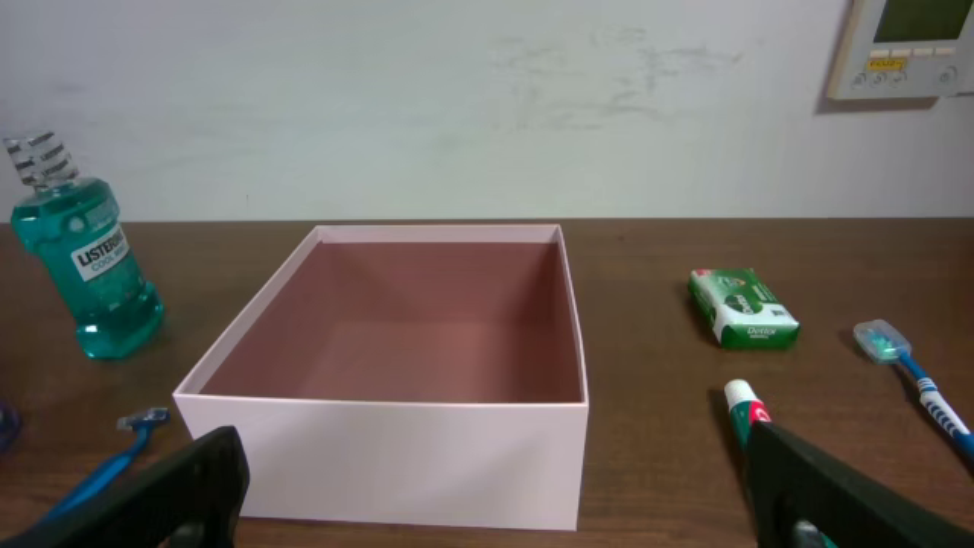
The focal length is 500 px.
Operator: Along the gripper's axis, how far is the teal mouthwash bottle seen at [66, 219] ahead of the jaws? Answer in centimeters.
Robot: 26.5cm
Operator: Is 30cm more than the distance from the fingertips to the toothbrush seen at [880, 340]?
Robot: no
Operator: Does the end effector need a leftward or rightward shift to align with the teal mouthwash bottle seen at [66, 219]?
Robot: left
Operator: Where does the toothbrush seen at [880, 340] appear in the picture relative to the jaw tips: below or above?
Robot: above
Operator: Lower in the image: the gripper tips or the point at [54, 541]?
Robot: the point at [54, 541]
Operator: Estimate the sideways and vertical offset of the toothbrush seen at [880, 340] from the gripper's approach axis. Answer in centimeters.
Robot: right by 30.0cm; down by 13.0cm
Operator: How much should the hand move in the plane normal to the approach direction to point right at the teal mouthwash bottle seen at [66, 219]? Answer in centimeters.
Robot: left by 30.4cm; down by 4.2cm
